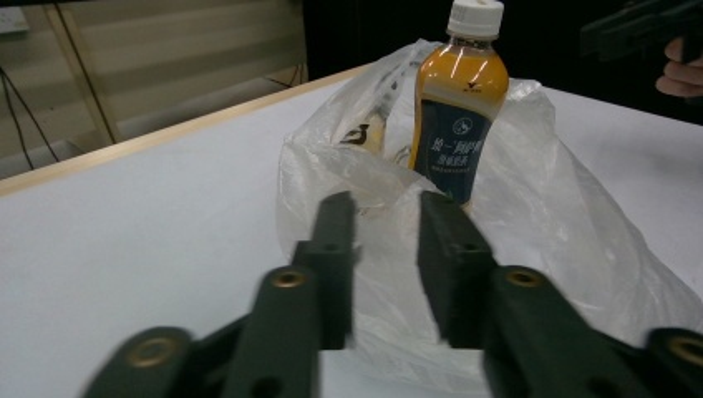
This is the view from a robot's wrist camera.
> If I'm looking through this camera, how far away is the point at x=491, y=80? Answer in inches.
8.8 in
> How far does the bottle located at x=463, y=116 lie from the point of view of this shot? Answer in inches.
9.2 in
> Is the point at x=428, y=335 nearer the camera than the point at x=103, y=254, or is it the reverse?
the point at x=428, y=335
> The point at x=72, y=257 — depth? Answer in inches.
10.6 in
